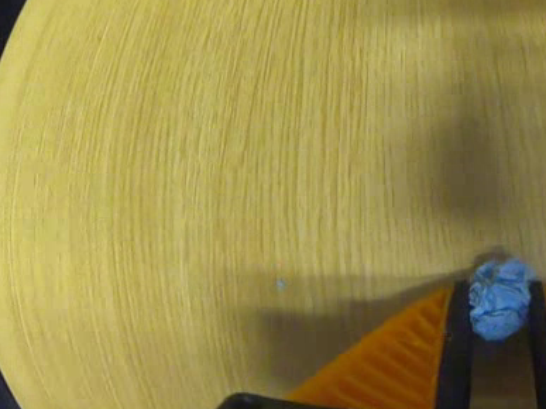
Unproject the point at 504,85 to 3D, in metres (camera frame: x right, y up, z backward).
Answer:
(0.082, 0.048, -0.140)

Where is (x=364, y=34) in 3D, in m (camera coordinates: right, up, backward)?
(0.033, 0.075, -0.164)

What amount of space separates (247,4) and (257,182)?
0.09m

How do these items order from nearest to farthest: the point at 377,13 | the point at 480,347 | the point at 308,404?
the point at 308,404
the point at 480,347
the point at 377,13

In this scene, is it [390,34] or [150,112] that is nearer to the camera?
[390,34]

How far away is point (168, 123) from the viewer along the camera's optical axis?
7.92 inches

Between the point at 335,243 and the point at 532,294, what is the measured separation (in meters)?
0.07

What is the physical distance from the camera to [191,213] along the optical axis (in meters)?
0.19

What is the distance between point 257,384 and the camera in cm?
17.1

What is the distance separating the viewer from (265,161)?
0.569 feet

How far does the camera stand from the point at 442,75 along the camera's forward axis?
0.493ft

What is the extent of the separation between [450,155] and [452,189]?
14 millimetres

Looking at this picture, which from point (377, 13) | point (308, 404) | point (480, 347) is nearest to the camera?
point (308, 404)

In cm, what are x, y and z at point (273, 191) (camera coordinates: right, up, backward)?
(0.0, 0.6, -17.2)

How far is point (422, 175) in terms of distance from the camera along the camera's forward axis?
0.15m

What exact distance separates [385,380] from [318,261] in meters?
0.07

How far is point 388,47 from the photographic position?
15.9cm

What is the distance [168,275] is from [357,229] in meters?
0.09

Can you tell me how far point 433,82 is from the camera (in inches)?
5.96

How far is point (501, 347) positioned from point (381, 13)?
148 mm

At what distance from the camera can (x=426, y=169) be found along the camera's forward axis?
149 mm

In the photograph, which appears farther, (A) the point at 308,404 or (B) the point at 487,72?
(B) the point at 487,72

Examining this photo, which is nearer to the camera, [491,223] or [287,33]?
[491,223]
